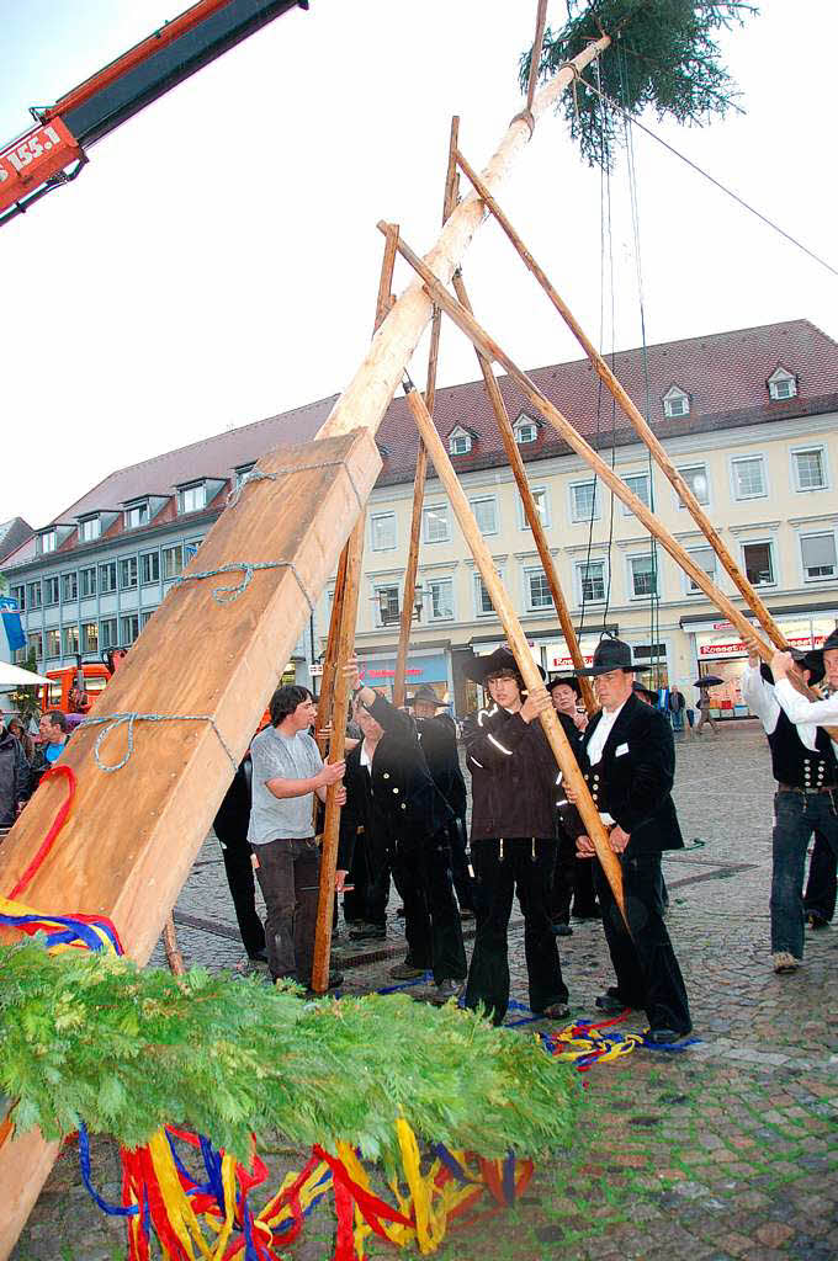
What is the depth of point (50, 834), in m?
2.788
